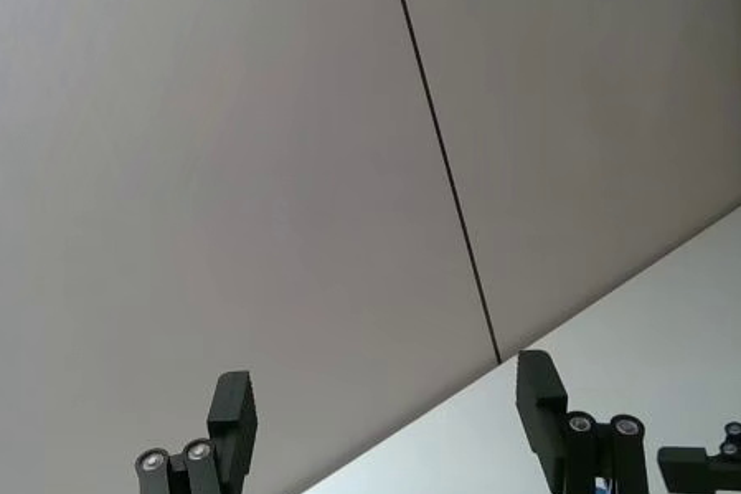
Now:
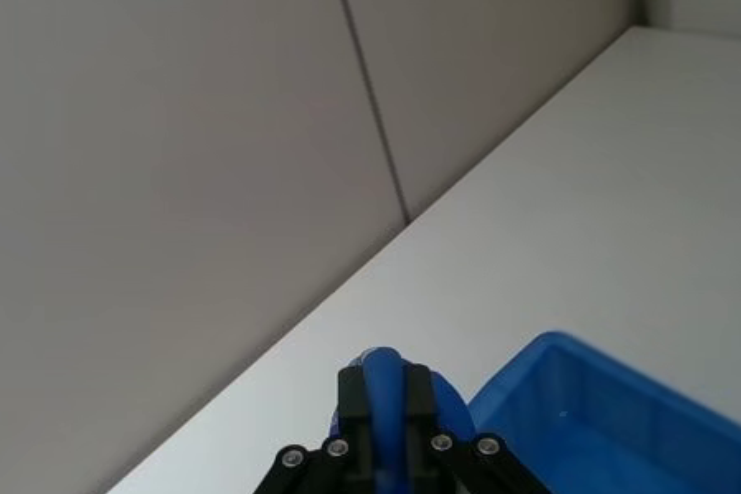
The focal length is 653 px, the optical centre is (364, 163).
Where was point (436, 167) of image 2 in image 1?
[535, 311]
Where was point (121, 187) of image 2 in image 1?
[232, 294]
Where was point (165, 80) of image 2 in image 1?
[278, 209]
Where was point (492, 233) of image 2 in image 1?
[581, 384]
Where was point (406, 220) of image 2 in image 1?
[498, 360]
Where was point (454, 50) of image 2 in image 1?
[557, 200]
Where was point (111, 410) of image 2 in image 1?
hidden
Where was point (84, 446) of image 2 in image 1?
out of view
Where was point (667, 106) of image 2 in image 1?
out of view
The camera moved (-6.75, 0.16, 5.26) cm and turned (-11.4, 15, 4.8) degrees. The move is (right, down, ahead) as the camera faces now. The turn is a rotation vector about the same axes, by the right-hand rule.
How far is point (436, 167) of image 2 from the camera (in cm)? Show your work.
In image 1: (535, 311)
Lens distortion: small
Corrected for the turn = (535, 311) rotated by (11.4, -15, -4.8) degrees = (364, 168)
Shift in x = 364 - 436 = -72 px
Pixels from centre = 364 - 364 = 0 px
Depth = (focal length * move right - pixels from centre * move ahead) / shift = (653 * (-6.75) - 0 * 5.26) / (-72) = (-4407.75 - 0) / (-72) = -4407.75 / (-72) = 61.2 cm
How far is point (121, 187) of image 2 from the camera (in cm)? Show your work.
In image 1: (232, 294)
Lens distortion: small
Corrected for the turn = (232, 294) rotated by (11.4, -15, -4.8) degrees = (52, 186)
Shift in x = 52 - 121 = -69 px
Pixels from centre = 52 - 364 = -312 px
Depth = (focal length * move right - pixels from centre * move ahead) / shift = (653 * (-6.75) - (-312) * 5.26) / (-69) = (-4407.75 - (-1641.12)) / (-69) = -2766.63 / (-69) = 40.1 cm
